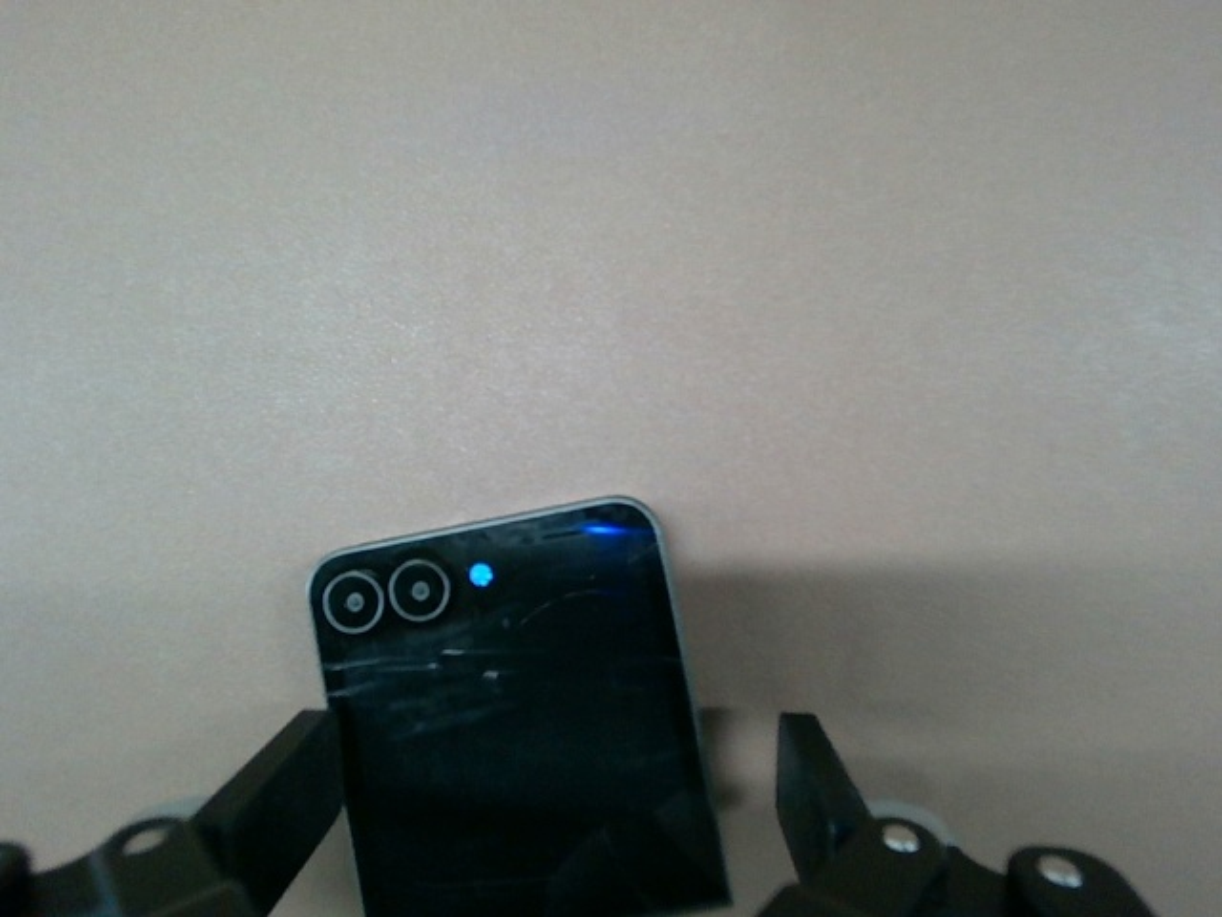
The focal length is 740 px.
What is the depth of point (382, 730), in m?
0.149
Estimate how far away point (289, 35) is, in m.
0.167
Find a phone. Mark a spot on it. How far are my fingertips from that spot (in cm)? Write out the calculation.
Where the fingertips would meet: at (567, 730), depth ~ 16.4 cm
Phone: at (503, 654), depth ~ 15.0 cm
Ahead = object depth - fingertip depth = 15.0 - 16.4 = -1.4 cm
Right of the fingertips ~ -1.2 cm
Down from the fingertips ~ -2.1 cm
Straight-line distance = sqrt(ahead**2 + right**2 + down**2) = sqrt((-1.4)**2 + (-1.2)**2 + (-2.1)**2) = 2.8 cm
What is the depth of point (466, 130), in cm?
16.5
